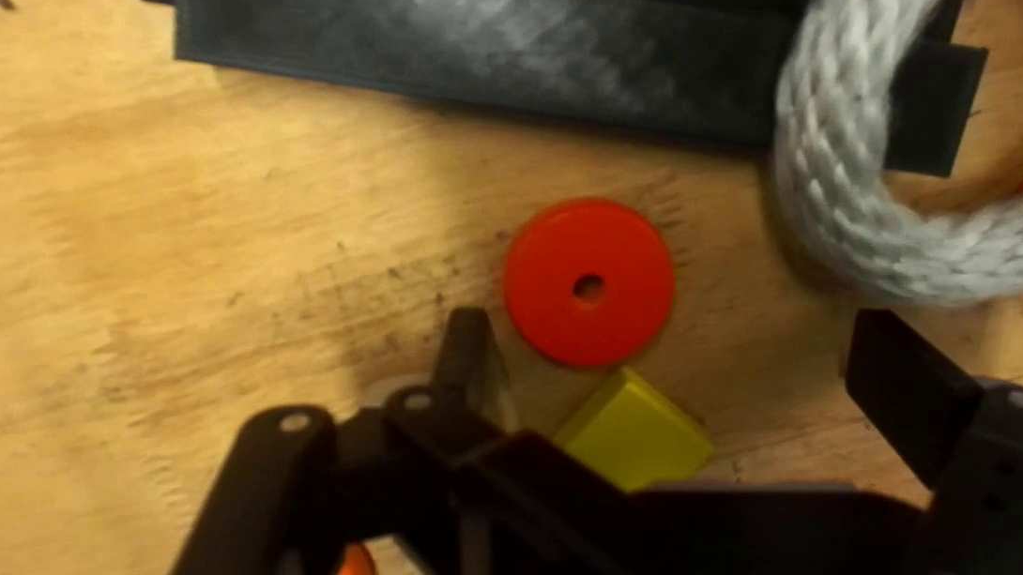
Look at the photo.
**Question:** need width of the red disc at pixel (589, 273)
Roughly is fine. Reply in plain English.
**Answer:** About 4 centimeters, judging by the image.

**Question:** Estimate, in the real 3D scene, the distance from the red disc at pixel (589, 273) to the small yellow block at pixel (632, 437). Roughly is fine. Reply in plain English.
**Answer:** It comes to 4 centimeters.

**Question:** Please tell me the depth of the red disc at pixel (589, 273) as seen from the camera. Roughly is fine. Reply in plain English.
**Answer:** Maybe 14 centimeters.

